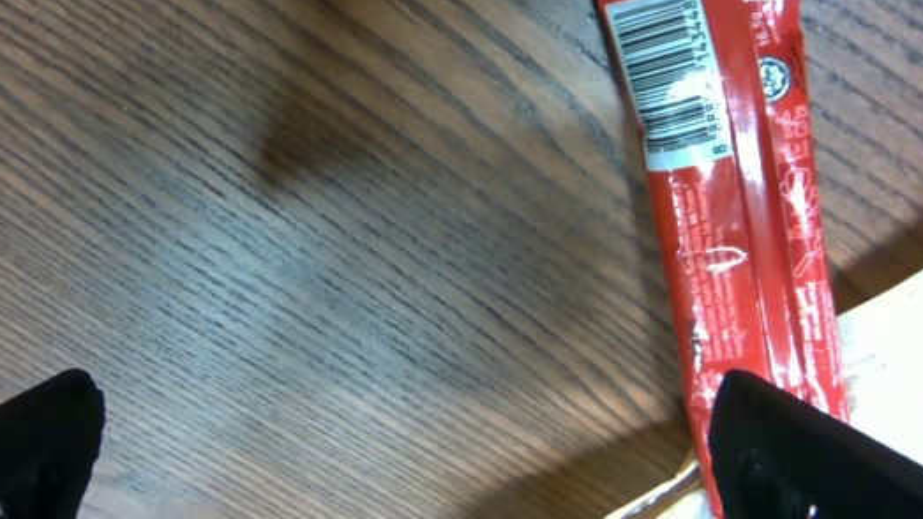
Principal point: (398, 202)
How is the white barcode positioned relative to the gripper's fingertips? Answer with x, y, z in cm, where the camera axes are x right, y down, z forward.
4.9, -6.5, 0.8
